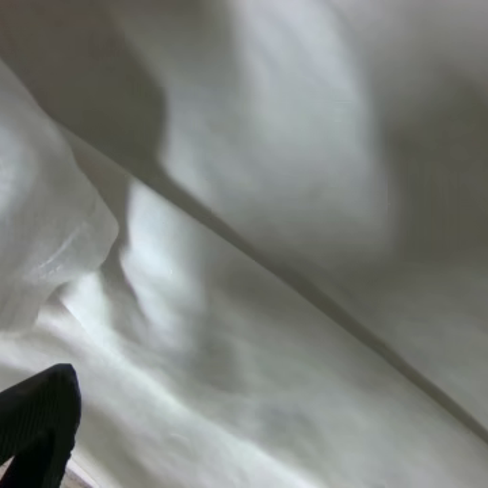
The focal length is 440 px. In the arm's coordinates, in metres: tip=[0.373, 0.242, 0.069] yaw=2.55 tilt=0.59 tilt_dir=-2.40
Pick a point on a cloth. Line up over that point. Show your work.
Cloth: pixel (411, 182)
Spot straight below the gripper: (262, 360)
Offset right in the image ≈ 0.061 m
Offset up in the image ≈ 0.074 m
Image right, in the arm's axes = (cos(yaw), sin(yaw)) = (cos(2.55), sin(2.55)) = (-0.830, 0.558)
Image up, in the arm's axes = (-sin(yaw), cos(yaw)) = (-0.558, -0.830)
Move = offset right × image right + offset up × image up = 0.061 × (-0.830, 0.558) + 0.074 × (-0.558, -0.830) = (-0.092, -0.027) m
New position = tip + move = (0.373, 0.242) + (-0.092, -0.027) = (0.281, 0.215) m
Length of the move = √((-0.092)² + (-0.027)²) = 0.096 m
Lined up before moving (within 0.02 m)? 0.096 ≥ 0.02, so no
